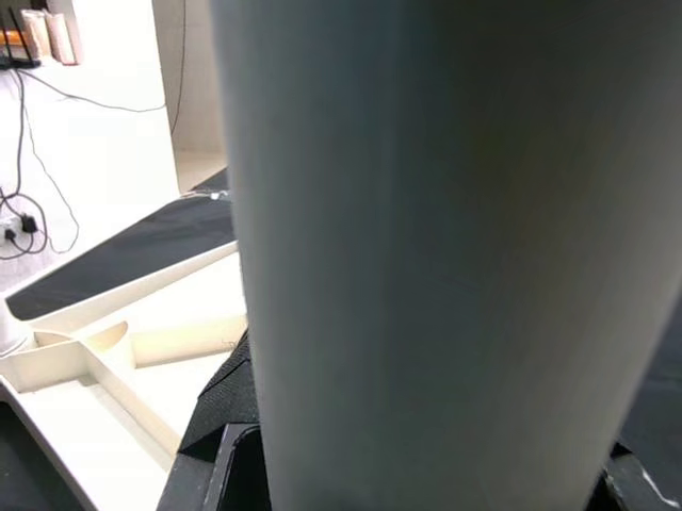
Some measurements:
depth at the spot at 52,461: 26.7 cm.
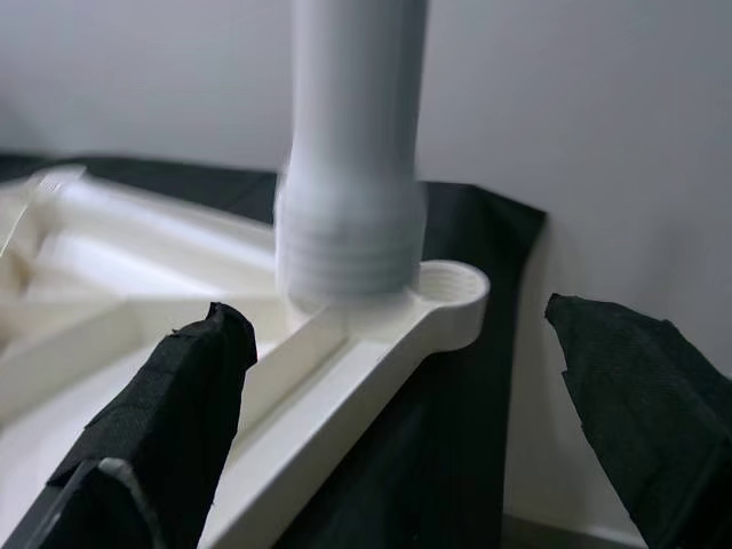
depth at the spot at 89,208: 40.5 cm.
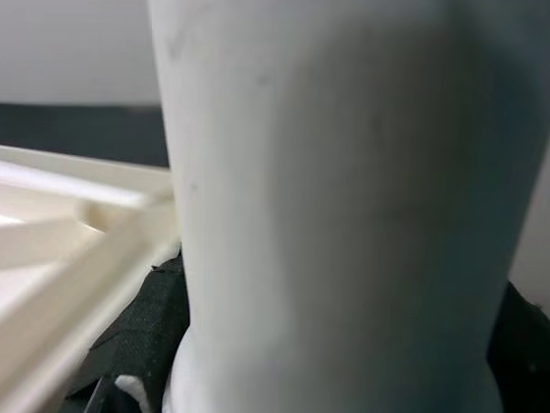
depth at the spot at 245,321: 6.0 cm.
